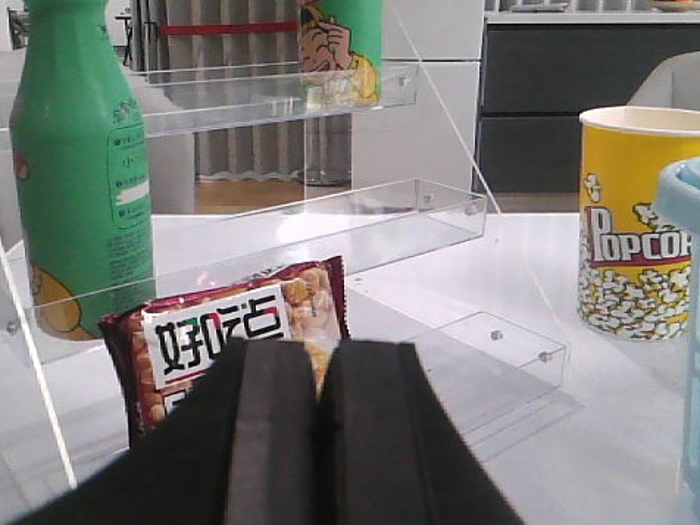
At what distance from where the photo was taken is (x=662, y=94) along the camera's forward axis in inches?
64.73

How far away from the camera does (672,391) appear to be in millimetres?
535

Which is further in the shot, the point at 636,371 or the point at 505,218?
the point at 505,218

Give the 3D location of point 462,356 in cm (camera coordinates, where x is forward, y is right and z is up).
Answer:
(58.0, 8.9, -7.4)

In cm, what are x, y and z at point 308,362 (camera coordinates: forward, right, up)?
(10.7, -0.6, -1.5)

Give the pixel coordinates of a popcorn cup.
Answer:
(646, 216)

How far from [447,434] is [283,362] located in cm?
2.8

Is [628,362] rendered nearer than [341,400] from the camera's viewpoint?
No

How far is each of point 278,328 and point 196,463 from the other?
313 mm

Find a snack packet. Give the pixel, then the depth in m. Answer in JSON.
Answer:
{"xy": [203, 333], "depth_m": 0.361}

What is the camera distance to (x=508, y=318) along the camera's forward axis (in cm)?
65.1

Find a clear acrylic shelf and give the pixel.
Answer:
[218,99]

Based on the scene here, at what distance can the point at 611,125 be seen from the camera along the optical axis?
553 millimetres

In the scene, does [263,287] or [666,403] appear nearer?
[263,287]

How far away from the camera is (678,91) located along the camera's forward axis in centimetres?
164.5

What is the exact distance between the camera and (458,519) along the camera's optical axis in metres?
0.073

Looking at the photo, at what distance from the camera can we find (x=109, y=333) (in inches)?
13.54

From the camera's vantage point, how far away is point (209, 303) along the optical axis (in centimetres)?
36.5

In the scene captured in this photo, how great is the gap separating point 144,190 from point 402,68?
0.260m

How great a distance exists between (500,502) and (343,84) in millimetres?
473
